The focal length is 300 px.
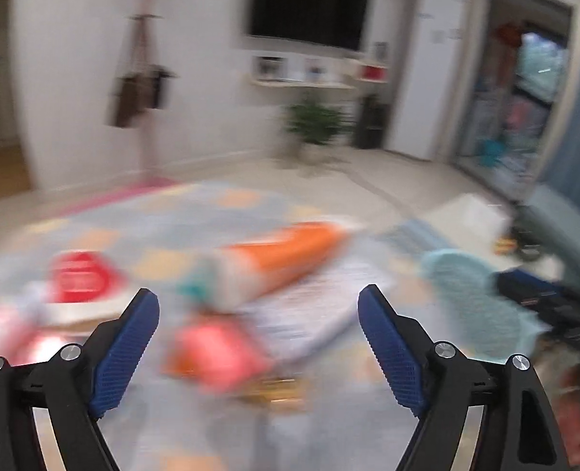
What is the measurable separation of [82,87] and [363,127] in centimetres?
225.1

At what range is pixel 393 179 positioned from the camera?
225.0cm

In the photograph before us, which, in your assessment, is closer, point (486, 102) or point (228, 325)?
point (228, 325)

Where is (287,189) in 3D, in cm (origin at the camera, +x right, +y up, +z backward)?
(-1.4, 29.2, -186.1)

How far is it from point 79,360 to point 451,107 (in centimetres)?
329.3

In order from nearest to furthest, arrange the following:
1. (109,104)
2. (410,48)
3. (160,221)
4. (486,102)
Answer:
(160,221), (109,104), (410,48), (486,102)

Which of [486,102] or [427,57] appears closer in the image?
[427,57]

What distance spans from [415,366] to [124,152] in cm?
183.8

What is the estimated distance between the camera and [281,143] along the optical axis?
219.1 cm

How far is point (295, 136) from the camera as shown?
2224 millimetres

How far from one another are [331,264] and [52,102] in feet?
5.472

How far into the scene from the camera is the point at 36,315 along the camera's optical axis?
0.179 metres

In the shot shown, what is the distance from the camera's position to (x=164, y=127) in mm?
1582

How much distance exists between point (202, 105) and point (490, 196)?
2752mm

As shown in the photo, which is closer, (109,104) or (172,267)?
(172,267)

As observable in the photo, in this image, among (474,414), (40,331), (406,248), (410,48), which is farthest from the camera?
(410,48)

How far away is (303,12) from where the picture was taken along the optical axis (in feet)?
5.051

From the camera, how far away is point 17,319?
15.8cm

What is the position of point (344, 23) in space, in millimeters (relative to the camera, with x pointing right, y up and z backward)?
(451, 1547, -1761)

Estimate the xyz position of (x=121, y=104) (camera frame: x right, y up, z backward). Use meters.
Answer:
(-0.753, 0.588, -1.087)

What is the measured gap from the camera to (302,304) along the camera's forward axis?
22.5cm

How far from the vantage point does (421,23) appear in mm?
1893

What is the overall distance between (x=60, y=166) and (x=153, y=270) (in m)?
1.618
